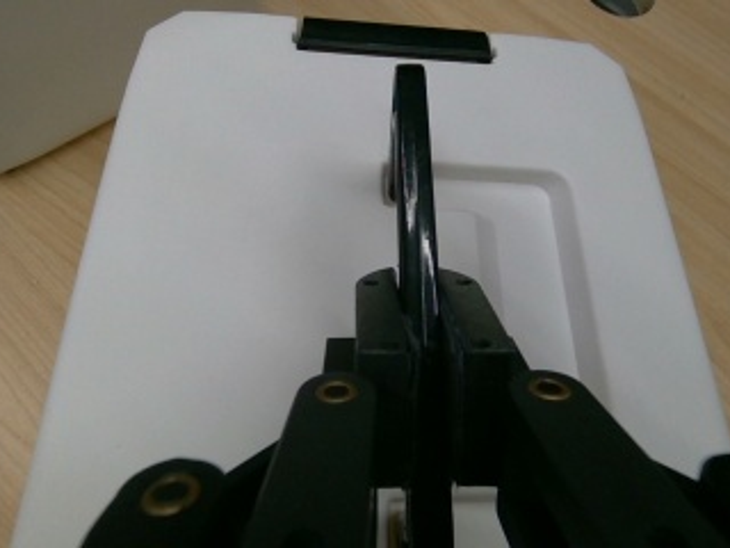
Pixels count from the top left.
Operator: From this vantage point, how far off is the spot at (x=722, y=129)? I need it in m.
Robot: Maybe 0.271 metres.
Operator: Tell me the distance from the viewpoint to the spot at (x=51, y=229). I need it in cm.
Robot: Approximately 22.1 centimetres.
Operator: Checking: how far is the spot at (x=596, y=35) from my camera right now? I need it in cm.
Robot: The depth is 28.9 centimetres.
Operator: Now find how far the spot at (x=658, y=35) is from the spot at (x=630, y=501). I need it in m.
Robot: It's about 0.331 metres.
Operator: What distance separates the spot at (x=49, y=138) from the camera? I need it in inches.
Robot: I'd estimate 8.7 inches.
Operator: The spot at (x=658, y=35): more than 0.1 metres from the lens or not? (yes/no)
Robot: yes
